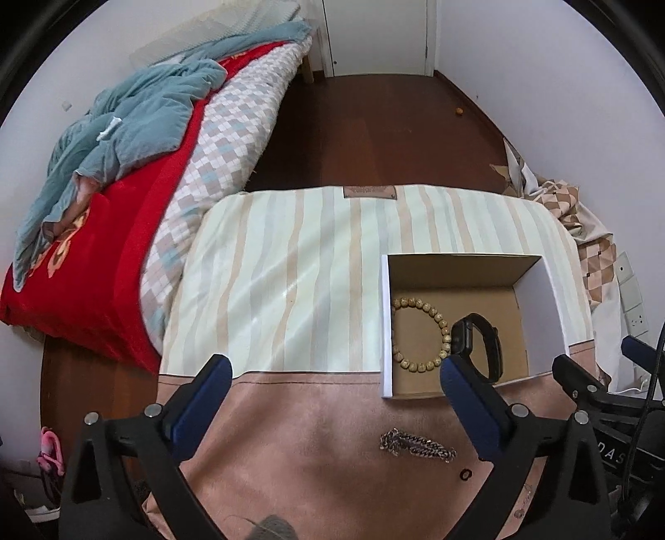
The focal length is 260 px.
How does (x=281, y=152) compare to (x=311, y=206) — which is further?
(x=281, y=152)

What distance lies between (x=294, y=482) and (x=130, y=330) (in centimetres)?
29.9

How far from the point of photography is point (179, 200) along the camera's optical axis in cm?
35.0

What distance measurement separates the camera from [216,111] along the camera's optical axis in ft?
1.611

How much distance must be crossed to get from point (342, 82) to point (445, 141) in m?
1.071

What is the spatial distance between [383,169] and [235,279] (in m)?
0.923

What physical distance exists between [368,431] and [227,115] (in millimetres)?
686

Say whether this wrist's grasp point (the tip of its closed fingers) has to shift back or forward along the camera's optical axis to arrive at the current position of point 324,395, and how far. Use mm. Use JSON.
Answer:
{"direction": "forward", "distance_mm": 104}

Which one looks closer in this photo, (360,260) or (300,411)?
(300,411)

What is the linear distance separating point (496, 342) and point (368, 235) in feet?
0.633

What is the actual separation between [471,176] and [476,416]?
1.182 meters

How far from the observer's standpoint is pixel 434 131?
3.708ft

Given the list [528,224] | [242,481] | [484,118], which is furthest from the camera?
[484,118]

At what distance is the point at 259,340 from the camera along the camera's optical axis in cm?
25.9

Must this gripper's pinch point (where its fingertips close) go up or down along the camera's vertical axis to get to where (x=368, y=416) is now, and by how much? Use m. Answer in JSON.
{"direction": "down", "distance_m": 0.095}

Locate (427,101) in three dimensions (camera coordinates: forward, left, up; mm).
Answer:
(1310, -628, 1211)

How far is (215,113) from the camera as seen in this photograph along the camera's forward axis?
0.487 meters

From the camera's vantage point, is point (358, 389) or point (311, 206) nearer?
point (358, 389)

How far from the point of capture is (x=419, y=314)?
259 millimetres

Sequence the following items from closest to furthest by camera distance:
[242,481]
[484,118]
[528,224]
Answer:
[242,481]
[528,224]
[484,118]

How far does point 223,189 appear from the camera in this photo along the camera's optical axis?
1.323 feet

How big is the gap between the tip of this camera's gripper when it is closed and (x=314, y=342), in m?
0.126

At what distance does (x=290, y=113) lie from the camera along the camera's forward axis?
133.5cm

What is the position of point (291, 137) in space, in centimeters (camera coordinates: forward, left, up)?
(118.8, 22.4, 76.7)

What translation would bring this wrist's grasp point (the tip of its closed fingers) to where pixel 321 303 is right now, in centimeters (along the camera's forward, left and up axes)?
(13.6, 1.3, 1.2)

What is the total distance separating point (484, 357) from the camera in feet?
0.750

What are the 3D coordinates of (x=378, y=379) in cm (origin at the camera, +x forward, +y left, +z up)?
(23.7, -4.3, -9.6)
